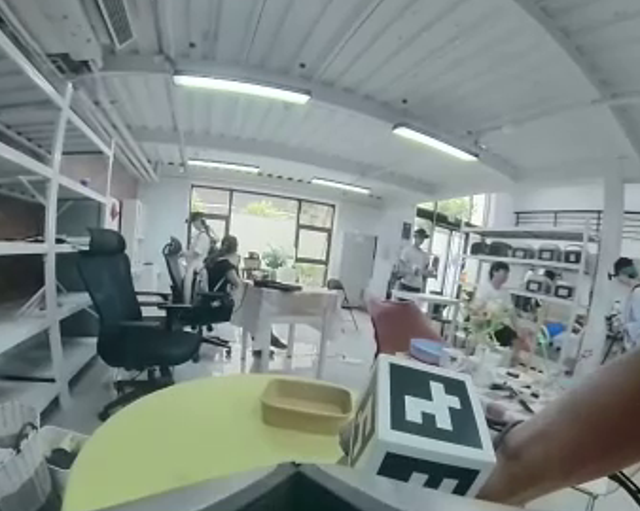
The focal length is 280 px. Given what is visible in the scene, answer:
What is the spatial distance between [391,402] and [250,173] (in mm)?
5826

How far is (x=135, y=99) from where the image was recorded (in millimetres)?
3233

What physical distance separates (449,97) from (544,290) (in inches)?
106.66

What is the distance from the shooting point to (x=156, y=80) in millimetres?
2910

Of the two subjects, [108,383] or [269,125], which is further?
[269,125]

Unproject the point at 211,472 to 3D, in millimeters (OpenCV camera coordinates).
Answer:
(-147, 288, 295)

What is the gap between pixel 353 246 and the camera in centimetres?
548.1

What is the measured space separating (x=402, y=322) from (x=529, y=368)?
2.150ft

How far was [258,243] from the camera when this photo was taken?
5445mm

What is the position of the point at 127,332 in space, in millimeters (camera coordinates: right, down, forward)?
(-1054, 377, 1327)

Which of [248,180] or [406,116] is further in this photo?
[248,180]

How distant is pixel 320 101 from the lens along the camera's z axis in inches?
119.91

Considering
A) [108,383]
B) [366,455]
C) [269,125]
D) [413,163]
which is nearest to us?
[366,455]

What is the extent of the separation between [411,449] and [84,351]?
9.234 ft

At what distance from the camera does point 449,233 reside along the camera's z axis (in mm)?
5582

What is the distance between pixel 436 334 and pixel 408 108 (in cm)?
296.7

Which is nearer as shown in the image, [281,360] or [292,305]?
[292,305]

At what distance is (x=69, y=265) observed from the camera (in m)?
2.192

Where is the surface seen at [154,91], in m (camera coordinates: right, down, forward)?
(-1.941, -2.120, 3.138)

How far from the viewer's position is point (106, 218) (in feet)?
7.672

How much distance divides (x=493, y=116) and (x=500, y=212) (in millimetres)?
3455

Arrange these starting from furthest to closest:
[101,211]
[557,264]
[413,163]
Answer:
[413,163], [557,264], [101,211]

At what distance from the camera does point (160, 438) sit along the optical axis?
341mm
